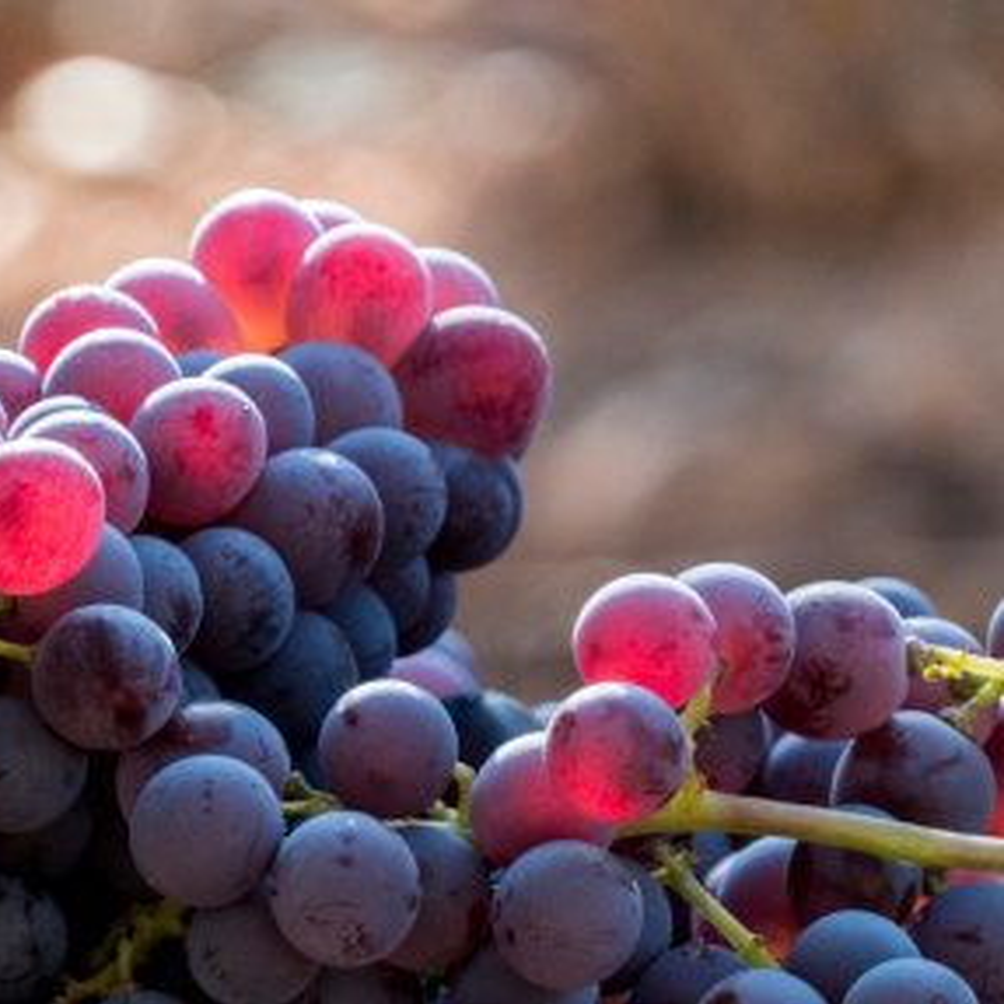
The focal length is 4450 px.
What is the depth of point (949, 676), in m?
0.41
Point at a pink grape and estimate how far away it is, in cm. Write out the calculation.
Pixel: (253, 257)
Edge pixels: (253, 190), (257, 348)
Span in the image = sqrt((257 - 253)^2 + (348 - 190)^2) = 158 px
Physical span: about 1.6 cm
Depth = focal length * physical span / span in the image = 4450 * 1.6 / 158 = 45.1 cm
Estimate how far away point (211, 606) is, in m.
0.41
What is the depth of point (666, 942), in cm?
40.2
